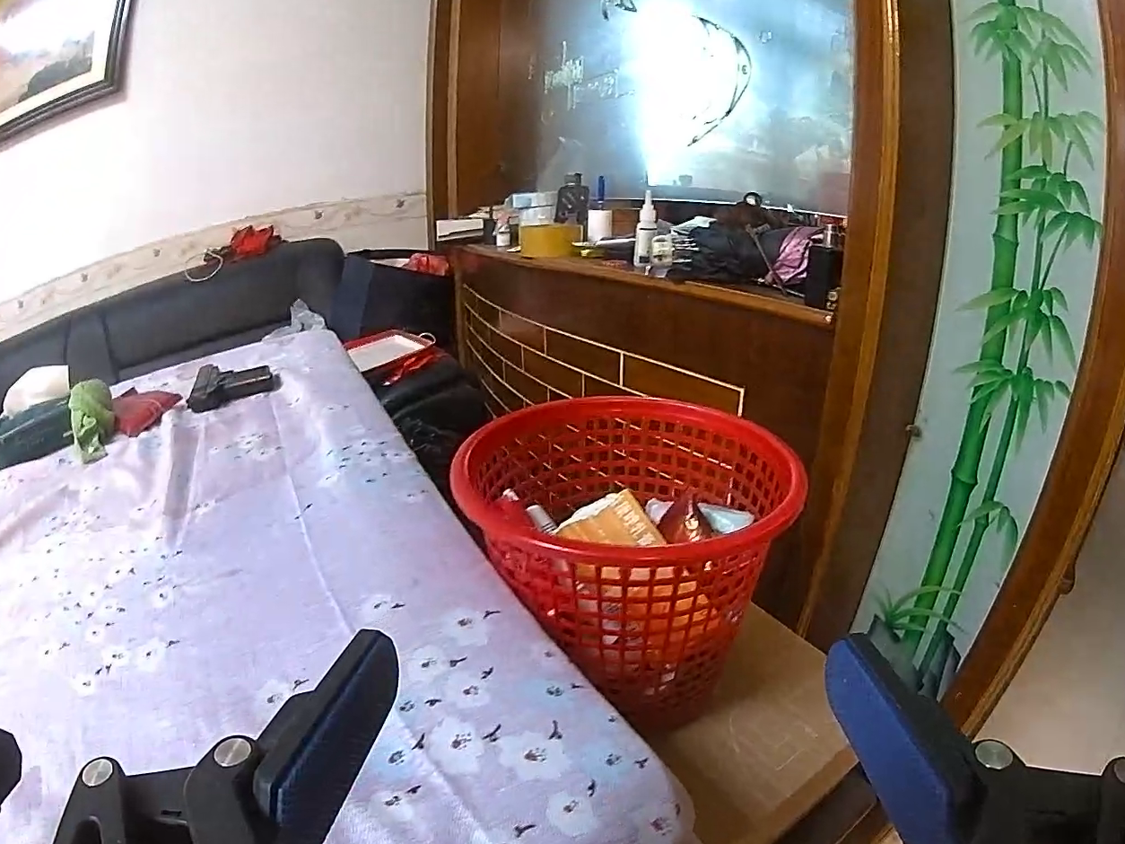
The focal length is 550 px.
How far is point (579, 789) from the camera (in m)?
0.179
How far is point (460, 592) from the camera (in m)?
0.272
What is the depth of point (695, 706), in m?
0.356
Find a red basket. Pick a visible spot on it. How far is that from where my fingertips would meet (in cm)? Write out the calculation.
Where the fingertips would meet: at (616, 632), depth ≈ 12.9 cm
Red basket: at (649, 623), depth ≈ 28.0 cm
Forward = object depth − fingertip depth = 28.0 − 12.9 = 15.1 cm
Right of the fingertips ≈ 1.8 cm
Down from the fingertips ≈ 3.8 cm
Straight-line distance = √(forward² + right² + down²) = √(15.1² + 1.8² + 3.8²) = 15.7 cm
